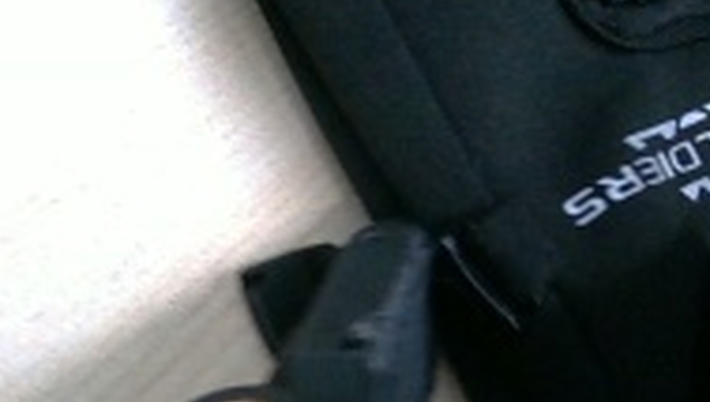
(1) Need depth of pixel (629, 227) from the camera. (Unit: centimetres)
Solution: 9.7
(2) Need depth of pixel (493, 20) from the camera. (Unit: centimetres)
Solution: 11.0
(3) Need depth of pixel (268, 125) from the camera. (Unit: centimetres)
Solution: 11.5
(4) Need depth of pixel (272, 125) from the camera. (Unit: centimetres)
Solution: 11.5
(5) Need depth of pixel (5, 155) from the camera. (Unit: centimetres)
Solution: 10.5
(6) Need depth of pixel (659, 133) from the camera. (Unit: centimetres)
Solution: 10.6
